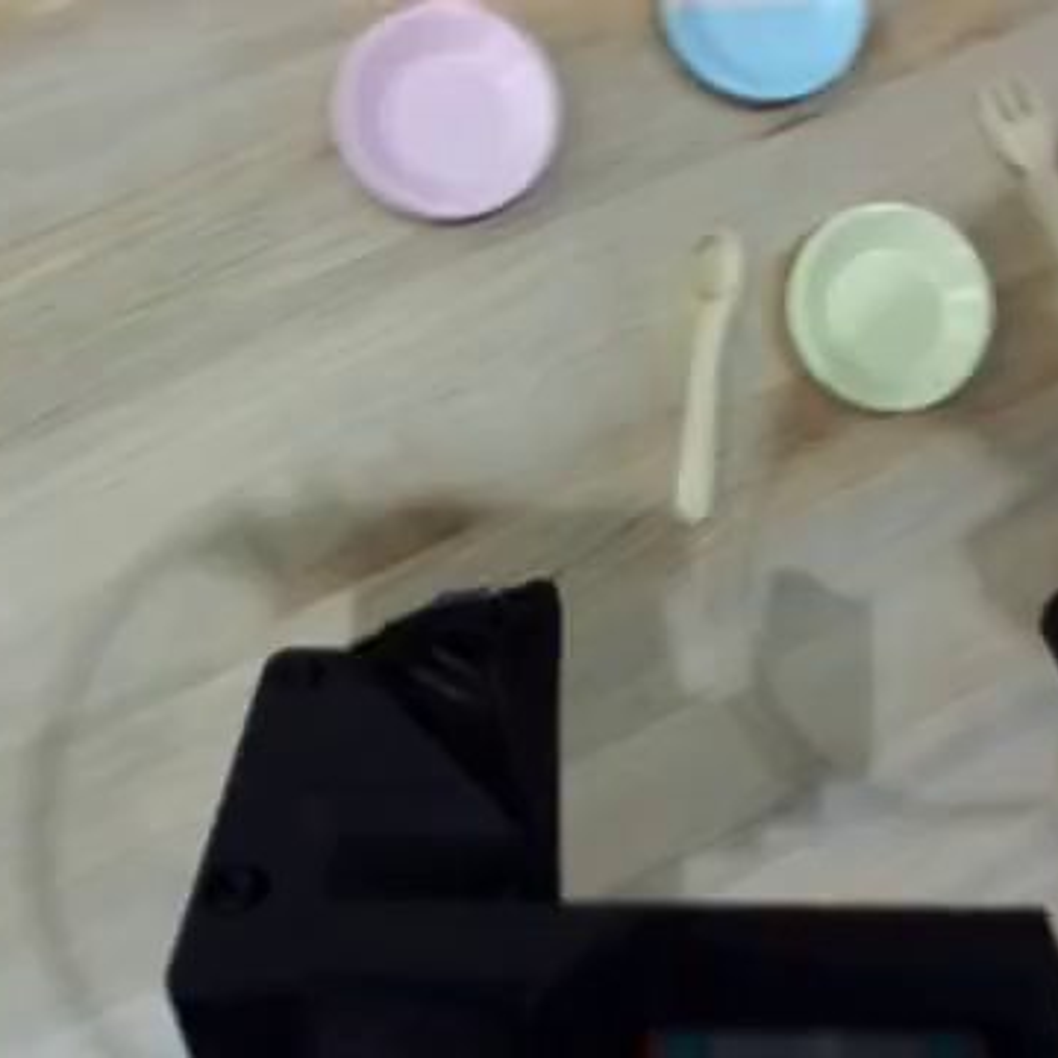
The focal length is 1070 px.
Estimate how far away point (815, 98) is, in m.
0.417
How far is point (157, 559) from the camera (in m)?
0.369
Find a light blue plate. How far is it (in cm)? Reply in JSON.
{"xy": [765, 48], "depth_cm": 41.1}
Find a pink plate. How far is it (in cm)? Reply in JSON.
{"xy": [445, 101], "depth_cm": 39.1}
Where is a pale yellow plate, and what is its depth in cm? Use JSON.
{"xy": [889, 280], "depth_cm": 40.9}
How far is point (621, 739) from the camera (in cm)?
38.5
